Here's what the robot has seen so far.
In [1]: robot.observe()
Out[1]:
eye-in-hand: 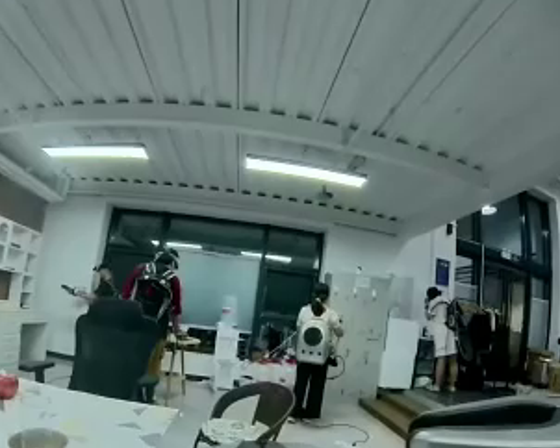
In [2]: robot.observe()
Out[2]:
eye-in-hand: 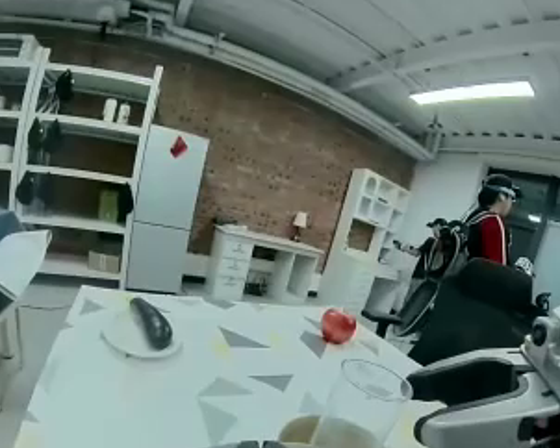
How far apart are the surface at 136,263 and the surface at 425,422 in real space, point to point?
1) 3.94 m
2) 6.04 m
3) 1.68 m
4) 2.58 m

4)

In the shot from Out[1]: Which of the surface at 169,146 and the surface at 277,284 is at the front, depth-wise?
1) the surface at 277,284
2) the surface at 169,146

2)

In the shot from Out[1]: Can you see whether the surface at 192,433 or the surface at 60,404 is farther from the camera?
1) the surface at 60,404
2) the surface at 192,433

2)

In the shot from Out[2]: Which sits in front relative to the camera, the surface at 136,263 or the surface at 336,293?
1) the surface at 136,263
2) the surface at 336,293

1)

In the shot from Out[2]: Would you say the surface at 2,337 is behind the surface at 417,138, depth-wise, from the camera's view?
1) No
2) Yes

1)

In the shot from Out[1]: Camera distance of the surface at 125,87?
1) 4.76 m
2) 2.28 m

2)

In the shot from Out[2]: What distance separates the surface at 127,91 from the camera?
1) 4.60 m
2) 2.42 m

2)

